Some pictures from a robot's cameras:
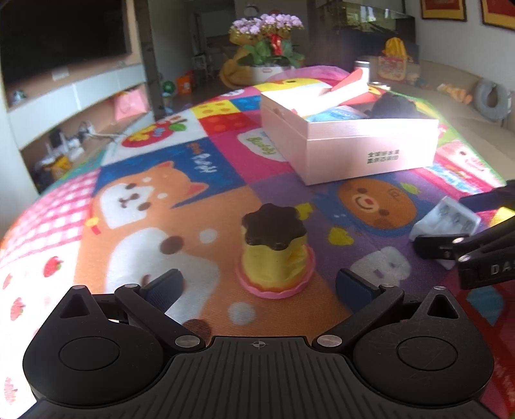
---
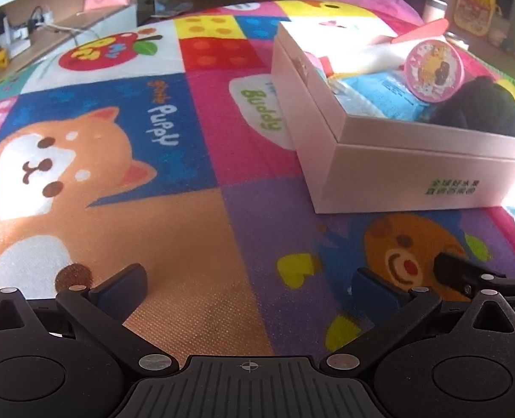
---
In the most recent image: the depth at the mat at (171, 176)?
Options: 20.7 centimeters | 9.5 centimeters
20.7 centimeters
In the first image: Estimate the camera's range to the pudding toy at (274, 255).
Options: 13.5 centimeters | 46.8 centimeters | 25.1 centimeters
13.5 centimeters
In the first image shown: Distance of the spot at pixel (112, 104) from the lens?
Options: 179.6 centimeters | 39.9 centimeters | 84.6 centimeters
179.6 centimeters
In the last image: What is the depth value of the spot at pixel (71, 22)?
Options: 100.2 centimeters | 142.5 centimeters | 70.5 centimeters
142.5 centimeters
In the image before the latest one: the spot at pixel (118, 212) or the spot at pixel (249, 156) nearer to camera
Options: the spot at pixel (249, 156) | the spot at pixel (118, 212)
the spot at pixel (118, 212)
